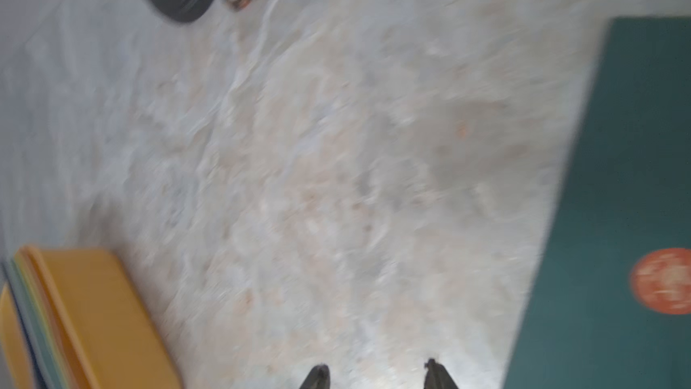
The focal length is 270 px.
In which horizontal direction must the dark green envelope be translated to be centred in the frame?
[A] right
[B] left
B

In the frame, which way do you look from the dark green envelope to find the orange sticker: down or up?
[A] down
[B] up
B

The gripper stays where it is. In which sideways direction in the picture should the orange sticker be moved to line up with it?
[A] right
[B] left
B

